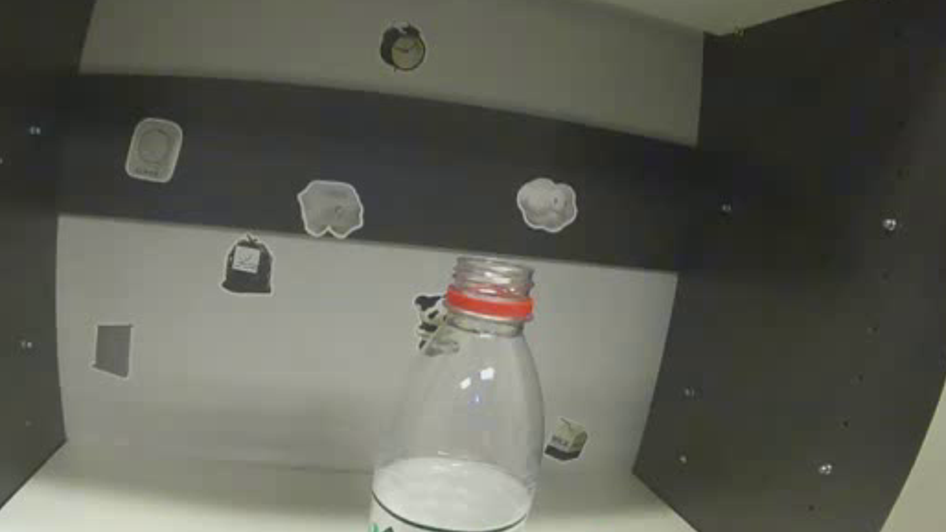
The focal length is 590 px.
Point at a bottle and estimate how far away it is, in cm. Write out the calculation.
Location: (466, 427)
Endpoints: (379, 455), (535, 485)
Apparent size = √((535 − 379)² + (485 − 455)²) = 159 px
Physical size ≈ 5.7 cm
Depth = focal length × physical size ÷ apparent size = 590 × 5.7 ÷ 159 = 21.2 cm
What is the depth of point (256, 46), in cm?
37.1
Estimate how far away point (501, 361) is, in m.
0.198
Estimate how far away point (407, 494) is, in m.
0.194
